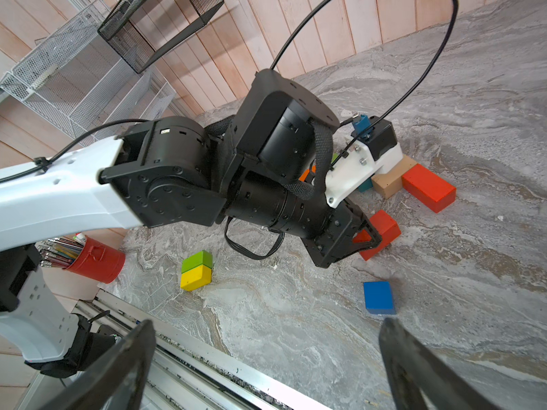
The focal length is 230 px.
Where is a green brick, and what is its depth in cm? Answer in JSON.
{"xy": [203, 258], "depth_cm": 47.5}
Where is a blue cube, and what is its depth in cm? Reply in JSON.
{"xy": [378, 301], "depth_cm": 27.7}
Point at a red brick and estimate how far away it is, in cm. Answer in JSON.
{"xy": [431, 190], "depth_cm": 31.0}
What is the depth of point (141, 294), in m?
0.563
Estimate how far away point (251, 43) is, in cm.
69.7
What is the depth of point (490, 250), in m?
0.270
